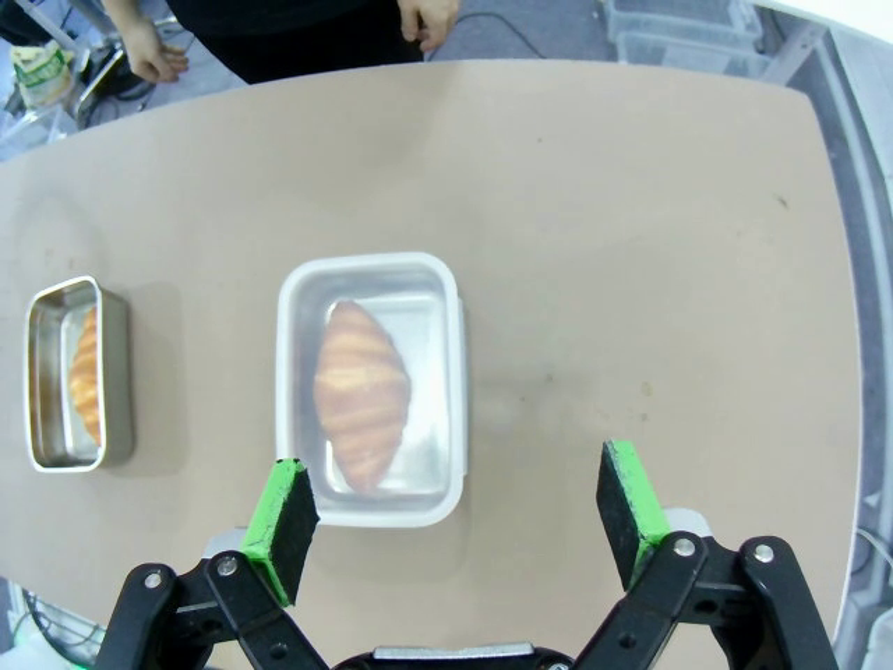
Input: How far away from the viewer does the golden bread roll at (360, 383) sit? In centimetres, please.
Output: 35.7 cm
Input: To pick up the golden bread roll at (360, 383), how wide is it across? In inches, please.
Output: 2.8 in
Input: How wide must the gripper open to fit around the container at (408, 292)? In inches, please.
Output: 5.3 in
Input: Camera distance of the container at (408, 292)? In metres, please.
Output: 0.402 m
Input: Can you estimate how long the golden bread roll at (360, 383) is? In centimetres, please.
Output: 13.9 cm
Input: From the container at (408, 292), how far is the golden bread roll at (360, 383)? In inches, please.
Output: 3.4 in
